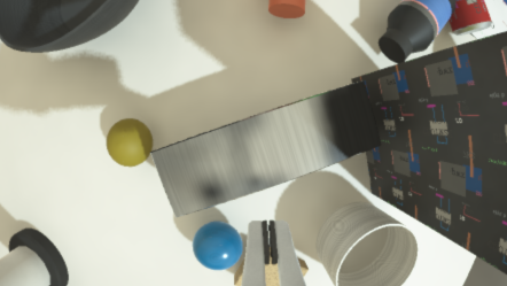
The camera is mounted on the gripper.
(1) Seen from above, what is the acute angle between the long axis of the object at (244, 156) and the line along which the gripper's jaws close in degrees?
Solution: roughly 19 degrees
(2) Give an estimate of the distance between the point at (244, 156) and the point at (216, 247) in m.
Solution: roughly 0.079 meters
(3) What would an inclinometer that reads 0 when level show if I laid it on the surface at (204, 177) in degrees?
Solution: roughly 0 degrees
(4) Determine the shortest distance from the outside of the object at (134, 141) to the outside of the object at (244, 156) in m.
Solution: roughly 0.012 meters
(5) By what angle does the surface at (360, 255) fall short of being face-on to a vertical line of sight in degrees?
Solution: roughly 0 degrees
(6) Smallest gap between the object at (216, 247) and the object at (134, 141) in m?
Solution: roughly 0.072 meters
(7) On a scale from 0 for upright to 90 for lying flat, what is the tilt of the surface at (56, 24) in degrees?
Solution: roughly 31 degrees
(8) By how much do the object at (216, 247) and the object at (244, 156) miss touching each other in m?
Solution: roughly 0.025 meters
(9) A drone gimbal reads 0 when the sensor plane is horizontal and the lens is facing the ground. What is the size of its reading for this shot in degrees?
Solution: roughly 6 degrees
